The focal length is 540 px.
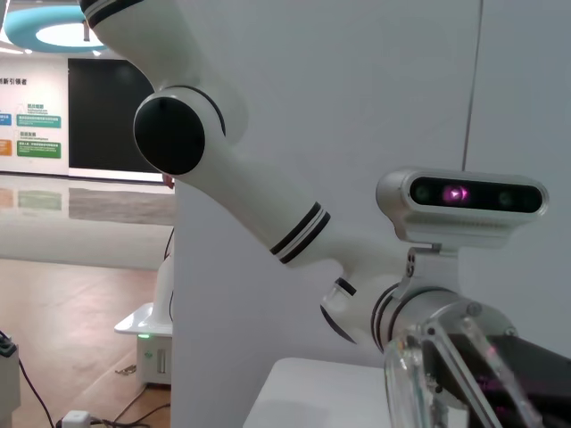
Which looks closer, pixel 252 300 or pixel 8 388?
pixel 252 300

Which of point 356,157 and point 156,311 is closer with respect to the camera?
point 356,157

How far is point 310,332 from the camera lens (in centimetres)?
72.5

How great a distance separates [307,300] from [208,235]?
16.0 centimetres

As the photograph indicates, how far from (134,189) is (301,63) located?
4847 millimetres

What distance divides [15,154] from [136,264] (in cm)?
301.2

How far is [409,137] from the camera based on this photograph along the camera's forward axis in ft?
2.21

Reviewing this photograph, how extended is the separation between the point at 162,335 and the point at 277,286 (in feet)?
4.07

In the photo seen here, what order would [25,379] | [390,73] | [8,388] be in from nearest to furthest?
1. [390,73]
2. [8,388]
3. [25,379]

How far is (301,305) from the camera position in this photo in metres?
0.72

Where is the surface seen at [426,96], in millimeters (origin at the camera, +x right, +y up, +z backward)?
(164, 146, -663)

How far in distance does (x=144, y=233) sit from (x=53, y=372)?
2.04 metres

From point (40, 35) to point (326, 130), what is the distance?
17.009 ft

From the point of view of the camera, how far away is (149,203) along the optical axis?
16.109 ft

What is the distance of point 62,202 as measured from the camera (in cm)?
475.5

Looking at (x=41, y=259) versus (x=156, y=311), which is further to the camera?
(x=41, y=259)

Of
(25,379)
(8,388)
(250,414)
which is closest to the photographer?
(250,414)

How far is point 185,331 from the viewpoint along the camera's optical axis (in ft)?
2.49

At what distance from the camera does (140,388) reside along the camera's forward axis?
6.237 ft

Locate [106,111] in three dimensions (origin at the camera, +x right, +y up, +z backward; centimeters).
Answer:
(-176.0, 99.7, -518.7)

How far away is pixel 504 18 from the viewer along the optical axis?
0.64 meters

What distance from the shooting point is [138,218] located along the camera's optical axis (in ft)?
14.19

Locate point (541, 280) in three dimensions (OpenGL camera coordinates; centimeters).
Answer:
(30.8, -7.9, -67.4)
